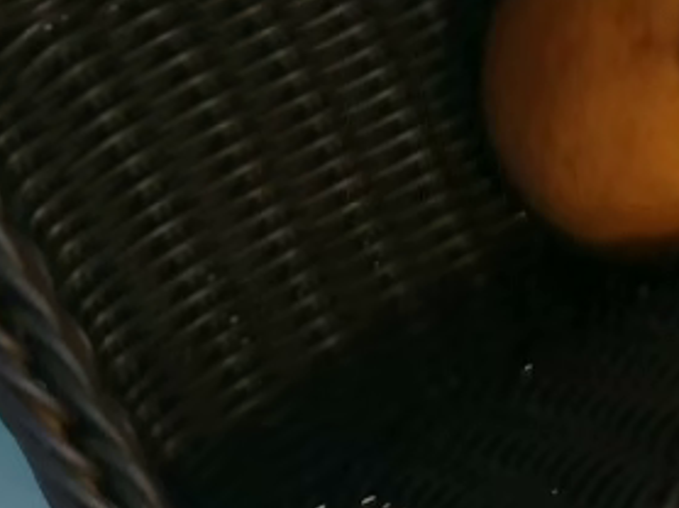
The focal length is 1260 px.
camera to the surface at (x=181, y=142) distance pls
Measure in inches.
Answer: 10.9 inches
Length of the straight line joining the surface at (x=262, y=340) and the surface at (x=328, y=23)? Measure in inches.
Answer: 2.9 inches
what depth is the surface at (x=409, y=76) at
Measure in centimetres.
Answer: 29.9 centimetres
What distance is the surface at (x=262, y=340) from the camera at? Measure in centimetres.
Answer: 28.6 centimetres
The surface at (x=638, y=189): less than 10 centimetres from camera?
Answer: no
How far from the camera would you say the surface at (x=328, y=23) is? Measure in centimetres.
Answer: 28.9 centimetres
